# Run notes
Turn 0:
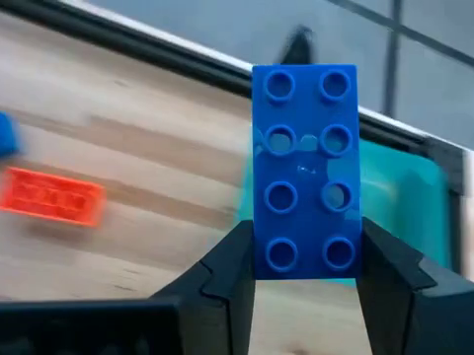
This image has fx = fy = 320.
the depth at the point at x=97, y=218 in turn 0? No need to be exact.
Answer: 283 mm
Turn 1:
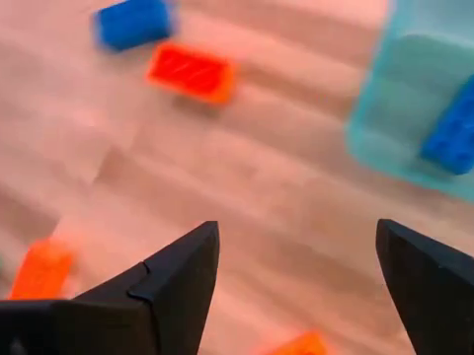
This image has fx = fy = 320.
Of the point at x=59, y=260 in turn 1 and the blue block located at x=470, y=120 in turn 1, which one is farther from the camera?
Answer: the point at x=59, y=260 in turn 1
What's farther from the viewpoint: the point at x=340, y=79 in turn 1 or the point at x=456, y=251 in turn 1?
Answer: the point at x=340, y=79 in turn 1
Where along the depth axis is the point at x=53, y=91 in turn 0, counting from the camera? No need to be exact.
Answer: 309 mm
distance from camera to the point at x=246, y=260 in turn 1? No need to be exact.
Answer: 265 mm
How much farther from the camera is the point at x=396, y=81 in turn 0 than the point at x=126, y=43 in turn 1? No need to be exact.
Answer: 1310 mm
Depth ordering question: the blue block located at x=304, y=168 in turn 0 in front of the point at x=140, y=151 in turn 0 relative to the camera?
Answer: yes
